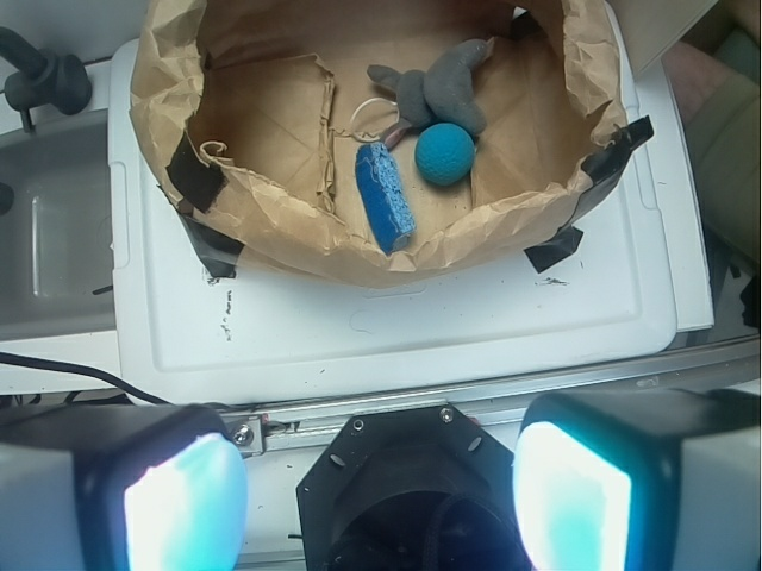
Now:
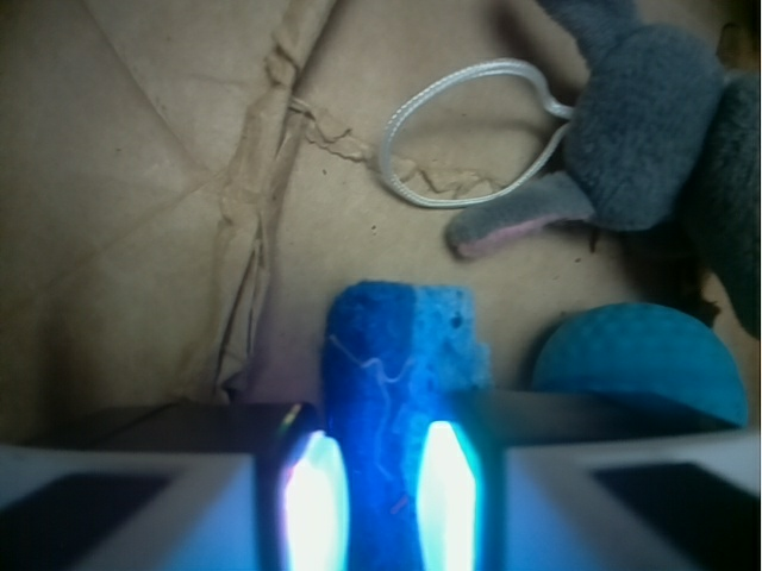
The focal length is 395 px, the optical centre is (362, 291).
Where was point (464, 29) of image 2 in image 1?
[367, 94]
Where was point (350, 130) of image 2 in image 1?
[344, 129]
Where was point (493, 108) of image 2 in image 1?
[381, 110]
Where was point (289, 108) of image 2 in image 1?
[328, 129]
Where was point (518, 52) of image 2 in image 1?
[383, 94]
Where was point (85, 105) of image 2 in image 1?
[283, 143]
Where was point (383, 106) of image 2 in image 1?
[351, 121]
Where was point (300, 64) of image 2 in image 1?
[327, 118]
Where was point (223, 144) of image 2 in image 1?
[315, 142]
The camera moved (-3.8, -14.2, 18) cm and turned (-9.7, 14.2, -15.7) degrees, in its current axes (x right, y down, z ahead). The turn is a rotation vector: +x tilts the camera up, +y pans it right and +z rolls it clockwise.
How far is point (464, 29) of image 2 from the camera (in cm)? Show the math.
Match in image 1: (367, 94)
Lens distortion: too large to triangulate
Depth by eye ≈ 7.5 cm
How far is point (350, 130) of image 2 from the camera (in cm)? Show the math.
Match in image 1: (344, 129)
Lens distortion: small
With the camera's turn undone = (344, 129) rotated by (9.7, -14.2, 15.7) degrees = (299, 25)
Shift in y = 25 - 130 = -105 px
Pixels from centre = 25 - 291 = -266 px
Depth = (focal length * move down - pixels from centre * move ahead) / shift = (395 * (-14.2) - (-266) * 18) / (-105) = (-5609 - (-4788)) / (-105) = -821 / (-105) = 7.8 cm
